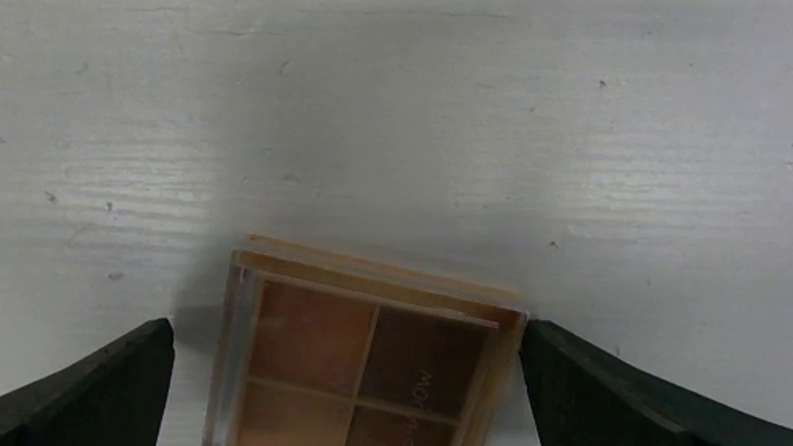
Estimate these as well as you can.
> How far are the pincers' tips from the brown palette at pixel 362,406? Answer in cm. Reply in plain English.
From the end effector fingertips to the brown palette at pixel 362,406 it is 1.7 cm.
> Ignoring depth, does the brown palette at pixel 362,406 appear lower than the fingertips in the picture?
Yes.
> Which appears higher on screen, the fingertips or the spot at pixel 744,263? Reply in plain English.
The spot at pixel 744,263 is higher in the picture.
